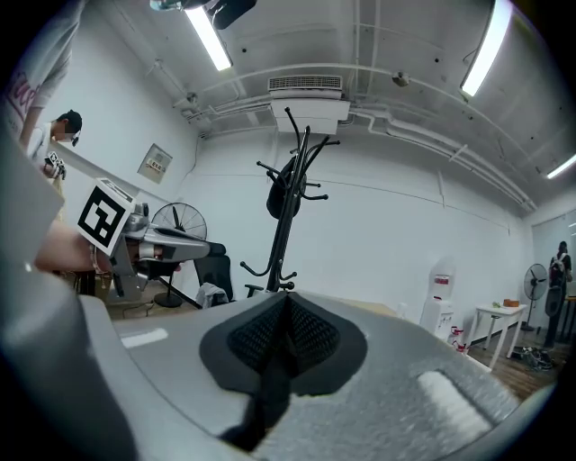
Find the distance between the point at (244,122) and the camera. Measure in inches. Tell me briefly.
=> Measured from the camera, the point at (244,122) is 77.5 inches away.
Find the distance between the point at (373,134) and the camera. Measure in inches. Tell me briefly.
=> Measured from the camera, the point at (373,134) is 65.4 inches away.
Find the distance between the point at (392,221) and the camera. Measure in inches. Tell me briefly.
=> Measured from the camera, the point at (392,221) is 54.1 inches away.
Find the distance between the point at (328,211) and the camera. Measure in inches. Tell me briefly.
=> Measured from the camera, the point at (328,211) is 61.1 inches away.
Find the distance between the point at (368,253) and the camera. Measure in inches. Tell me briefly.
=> Measured from the camera, the point at (368,253) is 53.6 inches away.
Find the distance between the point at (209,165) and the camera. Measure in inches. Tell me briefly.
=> Measured from the camera, the point at (209,165) is 83.8 inches away.
